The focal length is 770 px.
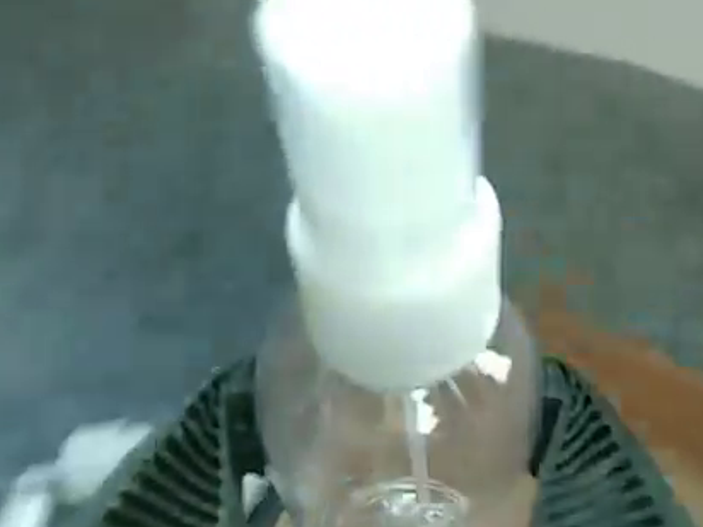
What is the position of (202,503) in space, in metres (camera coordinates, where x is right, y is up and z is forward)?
(-0.017, -0.028, 0.094)

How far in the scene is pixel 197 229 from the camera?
33.5cm

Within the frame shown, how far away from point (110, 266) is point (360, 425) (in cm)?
24.7

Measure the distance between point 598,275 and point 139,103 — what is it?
0.749 feet

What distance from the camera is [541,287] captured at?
307 mm

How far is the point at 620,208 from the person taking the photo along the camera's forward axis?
0.324 m

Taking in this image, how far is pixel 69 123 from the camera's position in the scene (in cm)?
37.3

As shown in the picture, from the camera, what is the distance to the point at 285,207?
0.338 meters

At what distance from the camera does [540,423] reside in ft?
0.371

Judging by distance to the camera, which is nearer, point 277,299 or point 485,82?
point 277,299

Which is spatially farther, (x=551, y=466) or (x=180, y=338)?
(x=180, y=338)

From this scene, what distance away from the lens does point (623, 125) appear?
348mm

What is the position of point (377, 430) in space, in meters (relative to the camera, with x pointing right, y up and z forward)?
(0.004, -0.022, 0.104)

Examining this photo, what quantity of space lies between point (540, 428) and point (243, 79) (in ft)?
0.990

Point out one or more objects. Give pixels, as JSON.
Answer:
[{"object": "clear bottle", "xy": [395, 469]}]

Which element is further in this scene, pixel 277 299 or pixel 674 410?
pixel 277 299

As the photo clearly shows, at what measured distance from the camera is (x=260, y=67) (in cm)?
38.4

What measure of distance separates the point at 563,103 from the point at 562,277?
0.317 ft
